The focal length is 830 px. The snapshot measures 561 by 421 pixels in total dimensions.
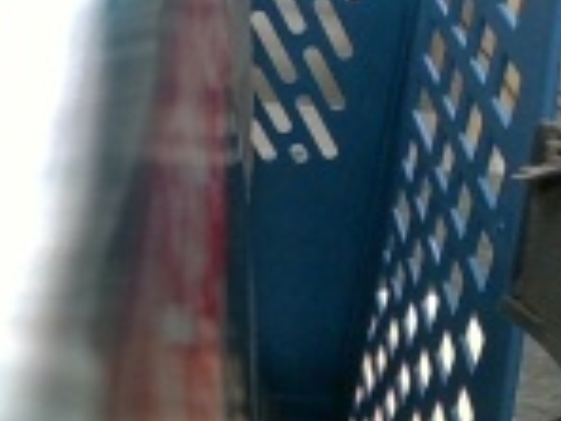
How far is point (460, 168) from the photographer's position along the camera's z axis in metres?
0.208

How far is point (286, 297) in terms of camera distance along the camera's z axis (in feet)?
1.036

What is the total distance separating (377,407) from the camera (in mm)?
293

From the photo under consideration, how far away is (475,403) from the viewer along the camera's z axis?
7.91 inches

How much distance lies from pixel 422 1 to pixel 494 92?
0.064 m

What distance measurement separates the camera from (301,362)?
1.096 ft

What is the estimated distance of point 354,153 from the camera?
279mm

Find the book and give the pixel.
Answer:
(104, 229)

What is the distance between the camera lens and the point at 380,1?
0.815 feet

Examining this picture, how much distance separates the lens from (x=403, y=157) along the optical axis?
259 millimetres

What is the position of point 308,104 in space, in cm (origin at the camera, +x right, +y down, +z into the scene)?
(0.8, -3.5, 26.9)

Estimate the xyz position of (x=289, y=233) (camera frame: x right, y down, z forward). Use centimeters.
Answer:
(0.2, 0.7, 29.8)
